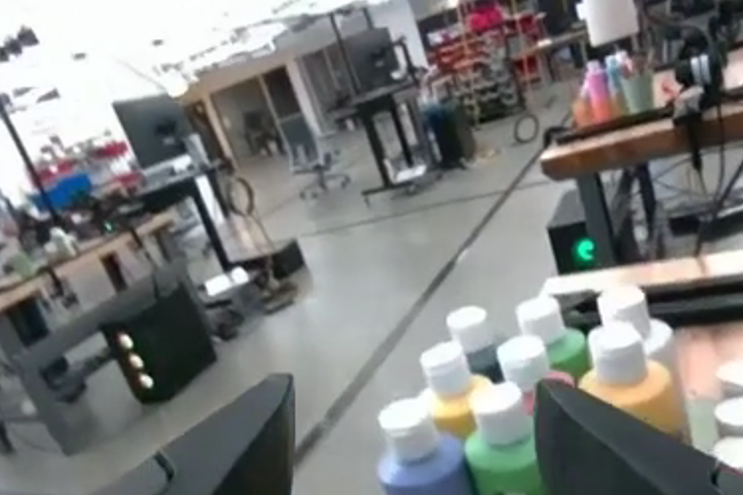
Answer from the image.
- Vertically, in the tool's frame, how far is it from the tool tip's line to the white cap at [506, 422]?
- down by 11cm
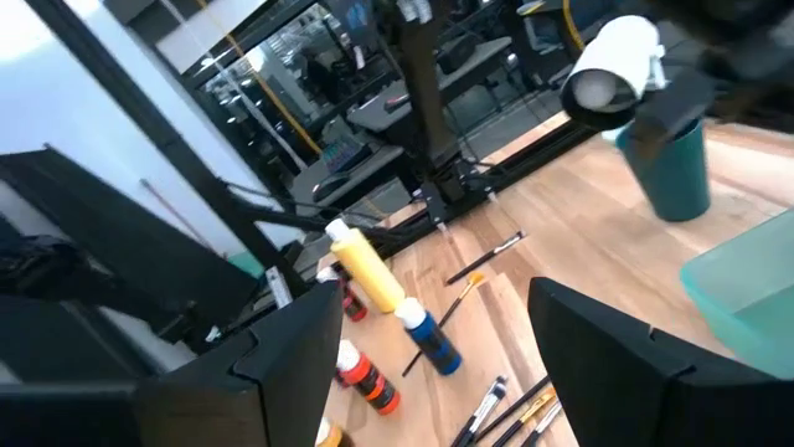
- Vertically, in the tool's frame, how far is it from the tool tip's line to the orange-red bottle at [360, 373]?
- down by 25cm
